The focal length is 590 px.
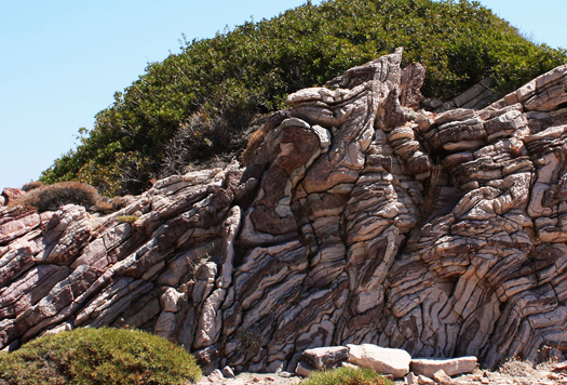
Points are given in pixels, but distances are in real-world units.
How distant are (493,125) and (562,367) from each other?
6.91m

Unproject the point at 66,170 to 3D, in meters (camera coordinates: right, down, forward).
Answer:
(-10.52, -1.08, 28.68)

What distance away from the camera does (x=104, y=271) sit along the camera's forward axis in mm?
16711

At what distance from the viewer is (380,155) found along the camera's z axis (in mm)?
17417

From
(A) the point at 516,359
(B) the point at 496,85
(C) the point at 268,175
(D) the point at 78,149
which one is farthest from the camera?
(D) the point at 78,149

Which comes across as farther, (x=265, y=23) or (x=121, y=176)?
(x=265, y=23)

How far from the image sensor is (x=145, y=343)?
12.3m

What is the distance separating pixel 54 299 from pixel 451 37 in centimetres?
1996

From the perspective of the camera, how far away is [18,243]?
16.8 metres

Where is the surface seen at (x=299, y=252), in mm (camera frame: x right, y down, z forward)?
(466, 1714, 16856)

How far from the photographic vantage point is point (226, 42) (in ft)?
102

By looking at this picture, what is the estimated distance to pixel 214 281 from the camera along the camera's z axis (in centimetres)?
1590

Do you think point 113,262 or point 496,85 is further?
point 496,85

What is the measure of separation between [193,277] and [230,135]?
9.08 m

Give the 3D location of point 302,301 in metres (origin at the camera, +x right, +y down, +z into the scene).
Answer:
(0.54, 2.97, 16.15)

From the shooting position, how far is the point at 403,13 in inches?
1218

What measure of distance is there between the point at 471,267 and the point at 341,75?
10105 mm

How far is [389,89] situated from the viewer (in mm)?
18756

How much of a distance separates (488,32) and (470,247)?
46.8 feet

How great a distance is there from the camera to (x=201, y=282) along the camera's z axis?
627 inches

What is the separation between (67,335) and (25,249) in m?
4.82

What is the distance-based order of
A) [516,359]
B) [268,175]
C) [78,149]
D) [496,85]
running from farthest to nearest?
[78,149]
[496,85]
[268,175]
[516,359]
